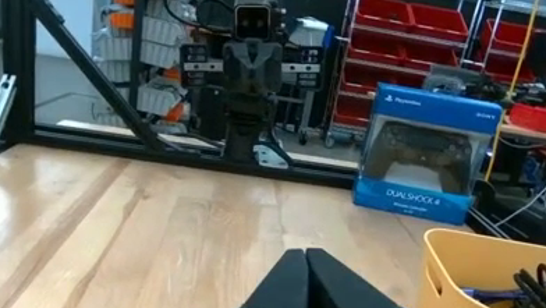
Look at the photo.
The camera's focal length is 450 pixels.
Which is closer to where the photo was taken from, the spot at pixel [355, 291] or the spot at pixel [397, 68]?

the spot at pixel [355, 291]

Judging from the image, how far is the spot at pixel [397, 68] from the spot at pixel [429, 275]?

3.79 m

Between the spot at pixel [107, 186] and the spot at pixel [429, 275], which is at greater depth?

the spot at pixel [107, 186]

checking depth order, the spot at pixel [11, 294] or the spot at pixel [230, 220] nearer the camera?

the spot at pixel [11, 294]

